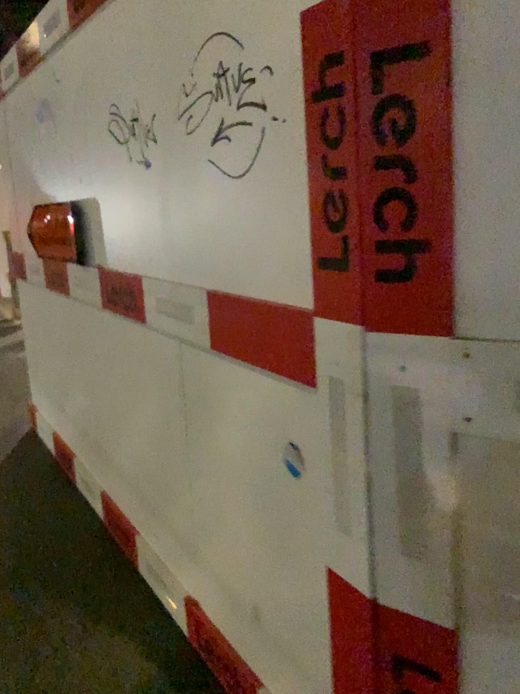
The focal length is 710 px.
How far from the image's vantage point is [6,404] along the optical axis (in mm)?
4786

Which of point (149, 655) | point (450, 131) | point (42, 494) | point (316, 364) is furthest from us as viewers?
point (42, 494)

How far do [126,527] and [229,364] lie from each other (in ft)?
4.61

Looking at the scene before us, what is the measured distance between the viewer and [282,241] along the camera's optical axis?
140 centimetres

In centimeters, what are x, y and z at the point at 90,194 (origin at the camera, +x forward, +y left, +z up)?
(265, 63, 56)

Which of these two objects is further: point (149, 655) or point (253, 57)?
point (149, 655)

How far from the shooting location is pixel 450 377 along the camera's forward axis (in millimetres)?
1079

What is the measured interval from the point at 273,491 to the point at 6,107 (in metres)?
3.25

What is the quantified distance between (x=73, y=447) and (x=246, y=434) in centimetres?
216

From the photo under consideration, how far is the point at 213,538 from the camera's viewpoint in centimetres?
200

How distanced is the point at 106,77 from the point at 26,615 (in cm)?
181

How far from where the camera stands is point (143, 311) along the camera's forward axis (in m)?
2.20

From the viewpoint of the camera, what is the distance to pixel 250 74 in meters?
1.43

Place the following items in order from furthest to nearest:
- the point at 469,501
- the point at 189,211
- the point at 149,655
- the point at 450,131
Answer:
the point at 149,655
the point at 189,211
the point at 469,501
the point at 450,131

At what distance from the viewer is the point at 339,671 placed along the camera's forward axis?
1455 mm

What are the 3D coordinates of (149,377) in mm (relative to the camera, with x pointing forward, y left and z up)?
(2303, 356, -100)

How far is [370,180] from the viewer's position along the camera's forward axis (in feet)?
3.65

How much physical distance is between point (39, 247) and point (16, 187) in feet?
2.55

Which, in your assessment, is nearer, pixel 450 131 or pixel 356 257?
pixel 450 131

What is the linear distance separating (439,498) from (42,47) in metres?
2.43

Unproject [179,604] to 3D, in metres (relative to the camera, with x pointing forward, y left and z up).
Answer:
(2.32, 0.26, -0.84)

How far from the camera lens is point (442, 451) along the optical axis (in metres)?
1.12

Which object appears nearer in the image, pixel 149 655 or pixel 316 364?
pixel 316 364
